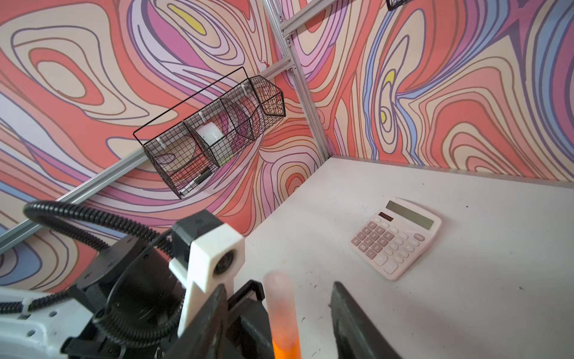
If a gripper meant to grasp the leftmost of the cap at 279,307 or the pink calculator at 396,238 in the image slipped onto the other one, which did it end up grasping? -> The pink calculator
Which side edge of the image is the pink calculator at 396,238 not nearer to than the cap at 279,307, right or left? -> Left
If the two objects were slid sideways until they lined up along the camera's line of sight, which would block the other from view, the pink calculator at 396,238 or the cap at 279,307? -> The cap
